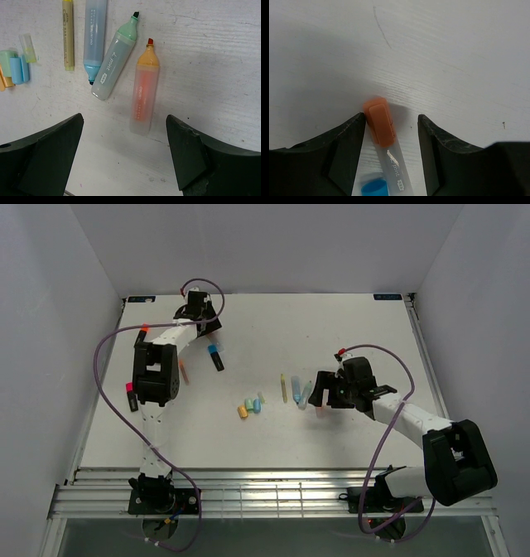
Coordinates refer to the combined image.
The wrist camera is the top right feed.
Test item: indicate whether the blue cap seen at (374, 188) is located left or right of the gripper.
Looks like left.
